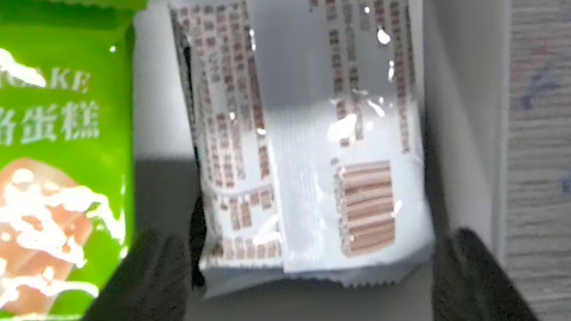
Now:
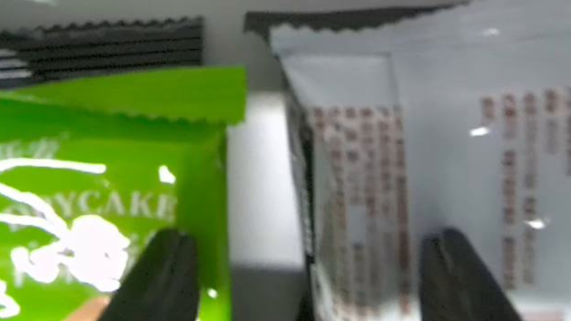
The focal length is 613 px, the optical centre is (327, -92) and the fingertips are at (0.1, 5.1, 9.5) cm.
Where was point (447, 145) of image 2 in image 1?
[284, 29]
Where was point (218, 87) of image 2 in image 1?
out of view
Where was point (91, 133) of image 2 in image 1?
[18, 19]
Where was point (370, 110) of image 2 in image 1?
[224, 6]
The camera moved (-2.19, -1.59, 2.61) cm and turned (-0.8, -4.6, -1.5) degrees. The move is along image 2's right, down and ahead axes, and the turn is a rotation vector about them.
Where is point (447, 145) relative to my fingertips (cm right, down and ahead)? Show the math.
Same point in image 1: (284, 29)
Lens distortion: small
Without the rotation = (284, 29) rotated by (0.8, 4.6, 1.5) degrees = (330, 19)
Parallax in y = 19 - 145 = -126 px
Pixels from centre = 19 - (-92) = 111 px
Depth = (focal length * move down - pixels from centre * move ahead) / parallax = (613 * (-1.59) - 111 * 2.61) / (-126) = (-974.67 - 289.71) / (-126) = -1264.38 / (-126) = 10.0 cm
Right of the camera ≈ 2.0 cm
Down from the camera ≈ 3.6 cm
Offset = (right, down, depth) - fingertips = (2.0, 3.6, 10.0) - (0.1, 5.1, 9.5) = (1.9, -1.5, 0.5) cm
Between the fingers? maybe
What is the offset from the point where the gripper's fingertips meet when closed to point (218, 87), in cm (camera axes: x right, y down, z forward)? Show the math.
Same point in image 1: out of view, so can't triangulate
Depth by eye ≈ 10.0 cm
Right of the camera ≈ -1.8 cm
Down from the camera ≈ 2.7 cm
Offset = (right, down, depth) - fingertips = (-1.8, 2.7, 10.0) - (0.1, 5.1, 9.5) = (-1.9, -2.4, 0.5) cm
Between the fingers? no
